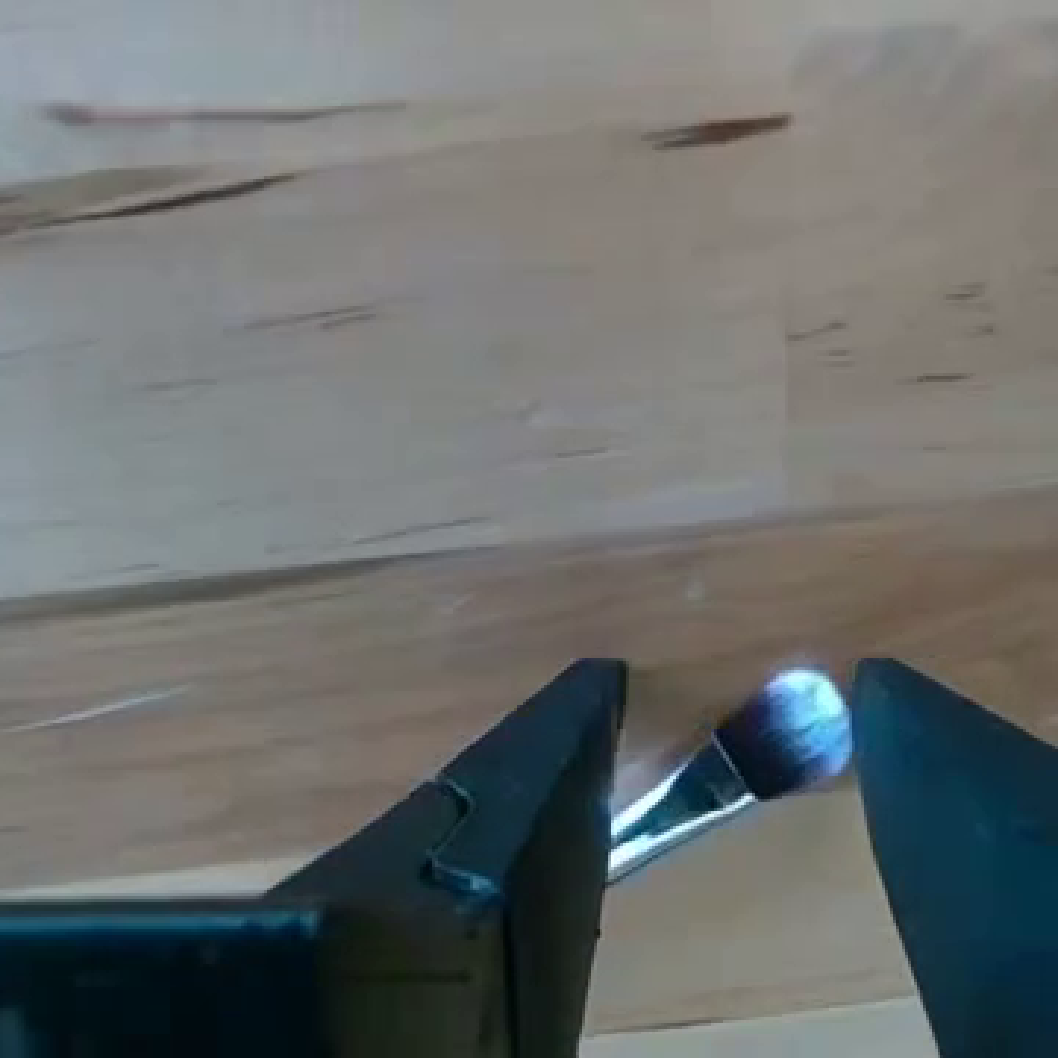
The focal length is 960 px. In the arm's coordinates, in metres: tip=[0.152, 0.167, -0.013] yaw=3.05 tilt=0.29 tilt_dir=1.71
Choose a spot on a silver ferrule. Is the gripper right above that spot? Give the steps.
Silver ferrule: at (703, 794)
Going straight down, the gripper lands at: (747, 695)
Gap right in the image ≈ -0.005 m
Gap up in the image ≈ -0.014 m
Image right, in the arm's axes = (cos(yaw), sin(yaw)) = (cos(3.05), sin(3.05)) = (-0.996, 0.091)
Image up, in the arm's axes = (-sin(yaw), cos(yaw)) = (-0.091, -0.996)
Move = gap right · image right + gap up · image up = -0.005 · (-0.996, 0.091) + (-0.014) · (-0.091, -0.996) = (0.006, 0.013) m
New position = tip + move = (0.152, 0.167) + (0.006, 0.013) = (0.158, 0.180) m
Distance to move = √(0.006² + 0.013²) = 0.014 m
Lined up (within 0.02 m)? 0.014 < 0.02, so yes
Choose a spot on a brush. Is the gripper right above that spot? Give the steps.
Brush: at (774, 750)
Going straight down, the gripper lands at: (747, 695)
Gap right in the image ≈ 0.004 m
Gap up in the image ≈ -0.008 m
Image right, in the arm's axes = (cos(yaw), sin(yaw)) = (cos(3.05), sin(3.05)) = (-0.996, 0.091)
Image up, in the arm's axes = (-sin(yaw), cos(yaw)) = (-0.091, -0.996)
Move = gap right · image right + gap up · image up = 0.004 · (-0.996, 0.091) + (-0.008) · (-0.091, -0.996) = (-0.003, 0.008) m
New position = tip + move = (0.152, 0.167) + (-0.003, 0.008) = (0.149, 0.175) m
Distance to move = √((-0.003)² + 0.008²) = 0.009 m
Lined up (within 0.02 m)? 0.009 < 0.02, so yes
